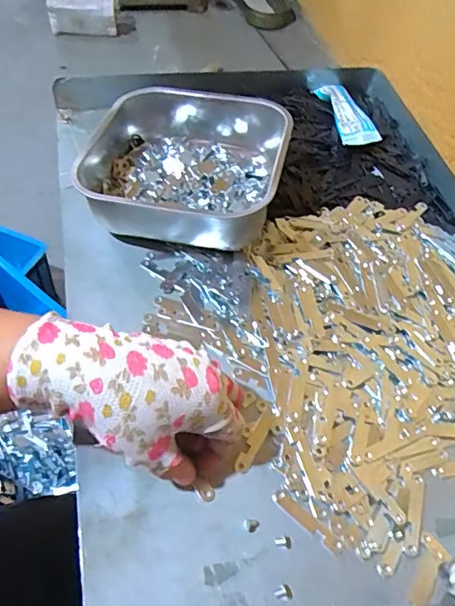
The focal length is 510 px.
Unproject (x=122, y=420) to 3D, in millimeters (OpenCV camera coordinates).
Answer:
(-58, 64, 284)

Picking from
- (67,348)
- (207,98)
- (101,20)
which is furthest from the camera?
(101,20)

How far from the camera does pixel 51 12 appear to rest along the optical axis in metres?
2.08

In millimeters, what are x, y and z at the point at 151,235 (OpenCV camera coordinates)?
(-68, -61, 457)

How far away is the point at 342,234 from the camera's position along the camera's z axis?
48.9 cm

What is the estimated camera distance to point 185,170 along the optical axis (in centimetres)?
50.8

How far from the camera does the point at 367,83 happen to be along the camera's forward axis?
63.2 cm

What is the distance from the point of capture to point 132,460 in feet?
0.98

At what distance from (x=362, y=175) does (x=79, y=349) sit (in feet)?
1.24

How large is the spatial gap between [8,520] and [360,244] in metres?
0.44

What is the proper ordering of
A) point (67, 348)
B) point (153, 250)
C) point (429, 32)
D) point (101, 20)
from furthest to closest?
point (101, 20)
point (429, 32)
point (153, 250)
point (67, 348)

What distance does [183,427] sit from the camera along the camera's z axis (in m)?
0.30

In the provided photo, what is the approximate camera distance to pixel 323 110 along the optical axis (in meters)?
0.60

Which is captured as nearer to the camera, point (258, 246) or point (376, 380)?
point (376, 380)

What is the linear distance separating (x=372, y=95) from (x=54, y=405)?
553mm

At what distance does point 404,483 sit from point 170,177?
34.3 centimetres

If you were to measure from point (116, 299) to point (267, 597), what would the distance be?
0.26 meters

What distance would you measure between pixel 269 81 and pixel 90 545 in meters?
0.53

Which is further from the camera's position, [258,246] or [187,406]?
[258,246]

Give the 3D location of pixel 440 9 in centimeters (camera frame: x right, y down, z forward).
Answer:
(67.2, -92.4, 155.1)

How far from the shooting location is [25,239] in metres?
1.27

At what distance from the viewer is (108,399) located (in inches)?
11.09
